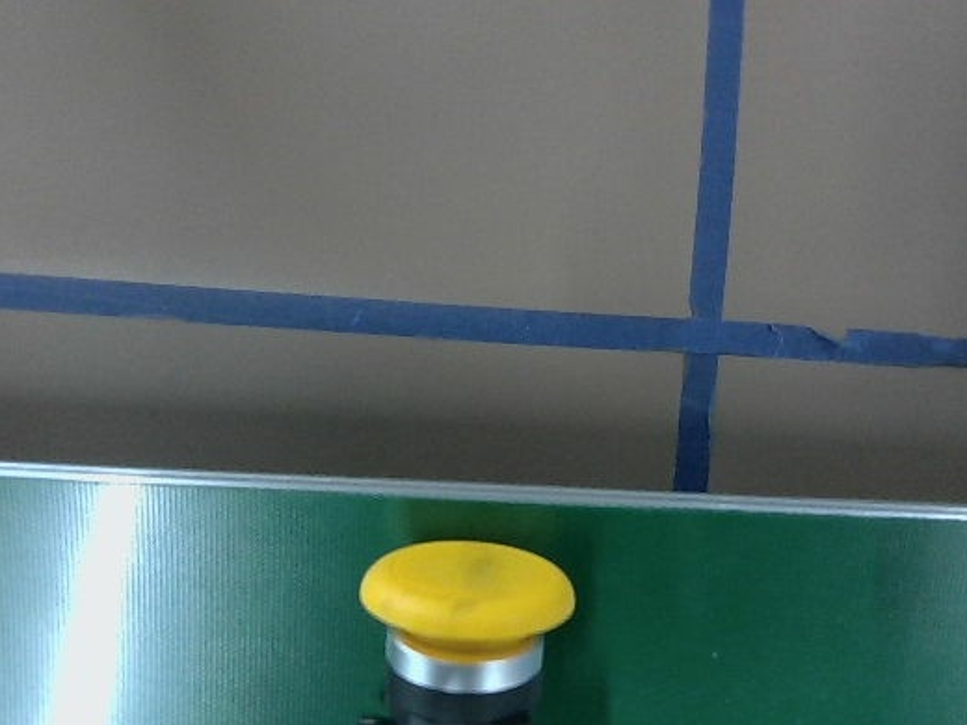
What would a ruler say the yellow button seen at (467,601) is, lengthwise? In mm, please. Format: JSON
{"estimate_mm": 42}
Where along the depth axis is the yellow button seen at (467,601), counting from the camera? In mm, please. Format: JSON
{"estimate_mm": 162}
